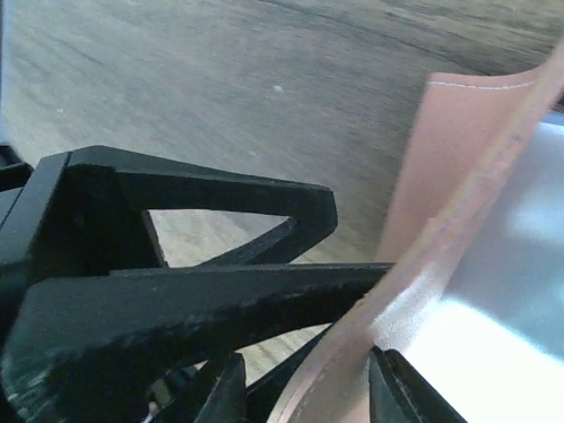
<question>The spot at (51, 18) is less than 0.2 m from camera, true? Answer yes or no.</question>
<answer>No.</answer>
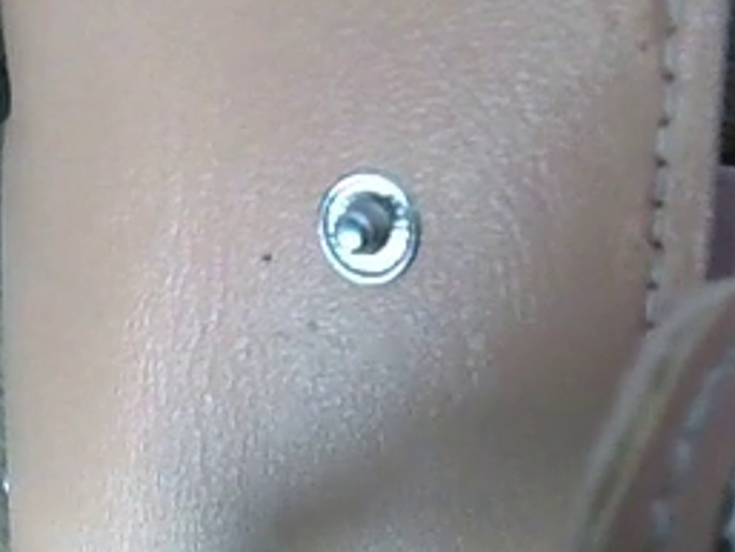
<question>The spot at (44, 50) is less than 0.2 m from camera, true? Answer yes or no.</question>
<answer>Yes.</answer>
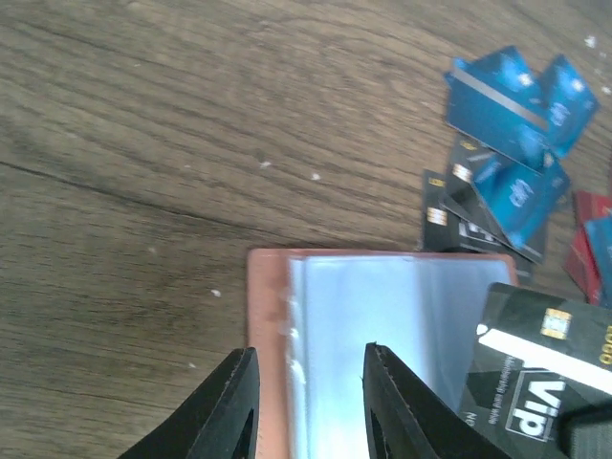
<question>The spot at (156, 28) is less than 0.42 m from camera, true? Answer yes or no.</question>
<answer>Yes.</answer>
